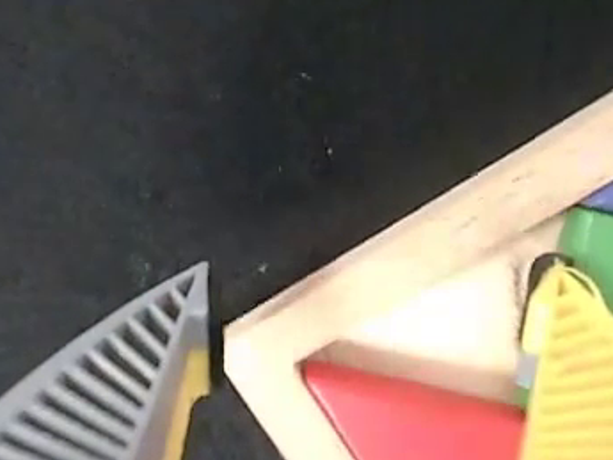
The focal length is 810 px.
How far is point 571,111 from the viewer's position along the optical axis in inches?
5.03

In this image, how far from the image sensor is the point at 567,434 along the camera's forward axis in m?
0.096

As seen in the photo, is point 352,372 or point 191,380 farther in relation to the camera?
point 352,372

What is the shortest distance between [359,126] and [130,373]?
5.3 cm

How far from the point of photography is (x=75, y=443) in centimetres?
9.0

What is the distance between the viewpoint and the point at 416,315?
0.135 m

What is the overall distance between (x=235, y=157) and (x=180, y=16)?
24 mm

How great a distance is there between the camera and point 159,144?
0.129 meters

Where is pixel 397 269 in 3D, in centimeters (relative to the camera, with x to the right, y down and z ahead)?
(1.4, 0.6, 13.0)

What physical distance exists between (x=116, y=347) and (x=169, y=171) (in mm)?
35

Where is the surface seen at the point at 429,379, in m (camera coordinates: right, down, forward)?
(0.020, 0.024, 0.138)

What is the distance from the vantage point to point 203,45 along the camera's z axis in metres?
0.125

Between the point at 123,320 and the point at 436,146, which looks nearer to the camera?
the point at 123,320

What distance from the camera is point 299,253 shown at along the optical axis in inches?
5.24

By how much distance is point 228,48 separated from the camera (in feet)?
0.411

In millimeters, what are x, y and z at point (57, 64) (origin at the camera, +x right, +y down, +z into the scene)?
(-40, -26, 125)

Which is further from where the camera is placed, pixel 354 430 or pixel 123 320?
pixel 354 430

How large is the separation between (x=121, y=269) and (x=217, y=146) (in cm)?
2.6

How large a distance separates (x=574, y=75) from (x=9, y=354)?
0.338 feet

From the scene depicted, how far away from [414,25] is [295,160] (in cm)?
2.8

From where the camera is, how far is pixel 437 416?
13.6 centimetres
